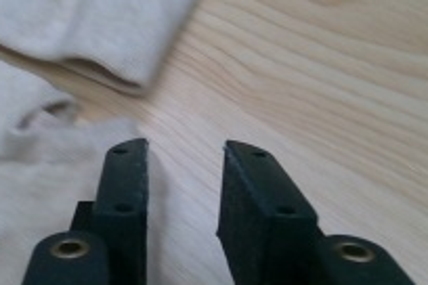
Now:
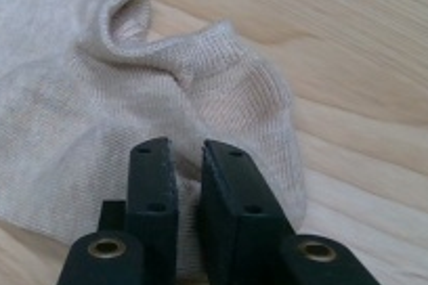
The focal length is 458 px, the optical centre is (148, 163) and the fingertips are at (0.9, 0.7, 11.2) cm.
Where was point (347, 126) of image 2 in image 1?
[386, 55]
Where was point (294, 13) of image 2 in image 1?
out of view
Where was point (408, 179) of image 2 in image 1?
out of view
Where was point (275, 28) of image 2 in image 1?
out of view
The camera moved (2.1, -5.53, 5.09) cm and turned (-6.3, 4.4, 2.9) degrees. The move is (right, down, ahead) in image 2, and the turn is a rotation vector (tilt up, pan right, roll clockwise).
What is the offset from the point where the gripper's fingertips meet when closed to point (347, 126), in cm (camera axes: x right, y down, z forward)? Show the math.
In image 1: (386, 55)
Lens distortion: small
Without the rotation = (386, 55) rotated by (6.3, -4.4, -2.9) degrees = (343, -6)
Parallax in y = -6 - 126 = -132 px
Pixels from centre = -6 - 163 = -169 px
Depth = (focal length * move down - pixels from centre * move ahead) / parallax = (458 * (-5.53) - (-169) * 5.09) / (-132) = (-2532.74 - (-860.21)) / (-132) = -1672.53 / (-132) = 12.7 cm
Right of the camera = (x - centre x) * depth / focal length = (347 - 148) * 12.7 / 458 = 5.5 cm
Down from the camera = (y - centre y) * depth / focal length = (126 - 163) * 12.7 / 458 = -1.0 cm
Offset = (right, down, depth) - fingertips = (5.5, -1.0, 12.7) - (0.9, 0.7, 11.2) = (4.6, -1.7, 1.5) cm
Between the fingers? no
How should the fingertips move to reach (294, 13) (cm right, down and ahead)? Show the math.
In image 1: out of view, so can't triangulate
Depth by eye: about 14.6 cm
Right of the camera = (x - centre x) * depth / focal length = (294 - 148) * 14.6 / 458 = 4.7 cm
Down from the camera = (y - centre y) * depth / focal length = (13 - 163) * 14.6 / 458 = -4.8 cm
Offset = (right, down, depth) - fingertips = (4.7, -4.8, 14.6) - (0.9, 0.7, 11.2) = (3.8, -5.5, 3.4) cm
Between the fingers? no
